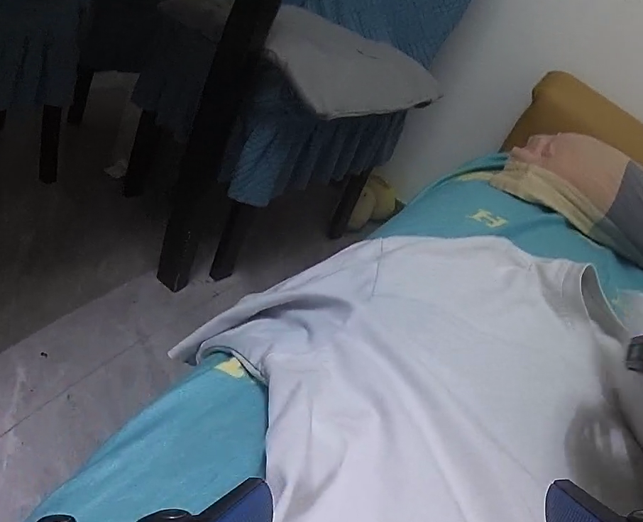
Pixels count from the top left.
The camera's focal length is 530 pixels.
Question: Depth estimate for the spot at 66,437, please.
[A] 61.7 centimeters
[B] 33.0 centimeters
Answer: A

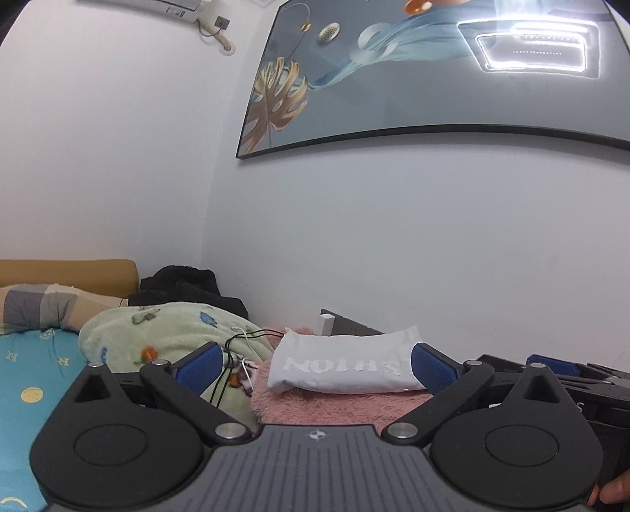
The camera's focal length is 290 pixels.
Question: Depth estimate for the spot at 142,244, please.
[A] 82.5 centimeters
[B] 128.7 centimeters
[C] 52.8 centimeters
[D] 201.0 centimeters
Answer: B

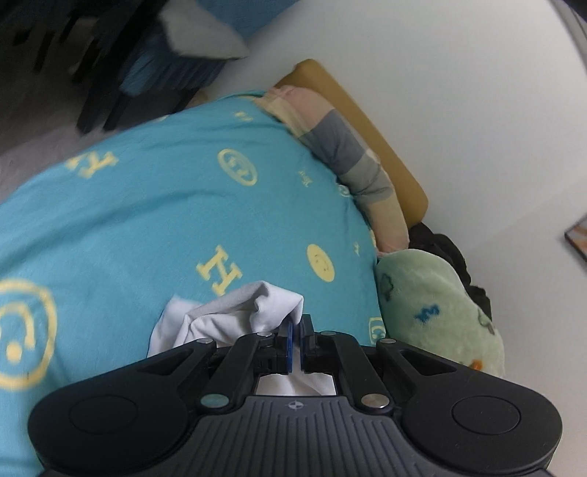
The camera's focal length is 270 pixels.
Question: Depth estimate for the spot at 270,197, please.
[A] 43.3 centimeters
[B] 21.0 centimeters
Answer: A

